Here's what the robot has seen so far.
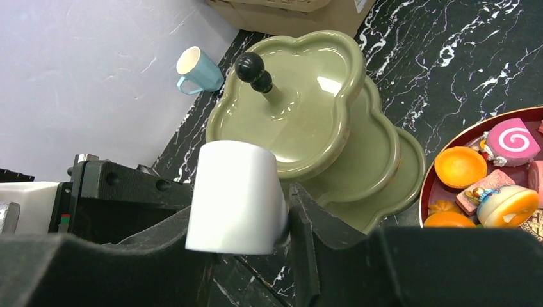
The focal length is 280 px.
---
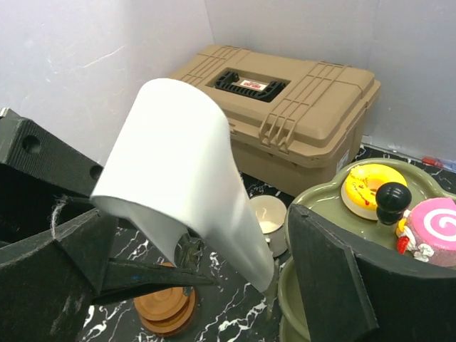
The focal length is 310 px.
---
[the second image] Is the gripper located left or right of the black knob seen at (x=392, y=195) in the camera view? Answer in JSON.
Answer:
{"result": "left"}
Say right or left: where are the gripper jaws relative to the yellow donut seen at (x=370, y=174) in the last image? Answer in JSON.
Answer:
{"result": "left"}
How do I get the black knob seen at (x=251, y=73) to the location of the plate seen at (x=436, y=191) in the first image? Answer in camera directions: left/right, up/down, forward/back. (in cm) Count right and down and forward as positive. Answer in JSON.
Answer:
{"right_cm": 27.2, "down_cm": 13.3, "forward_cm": 15.7}
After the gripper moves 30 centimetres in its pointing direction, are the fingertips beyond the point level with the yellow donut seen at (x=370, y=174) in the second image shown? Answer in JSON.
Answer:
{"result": true}
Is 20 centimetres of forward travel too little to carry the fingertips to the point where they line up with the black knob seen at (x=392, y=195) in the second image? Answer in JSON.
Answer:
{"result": false}
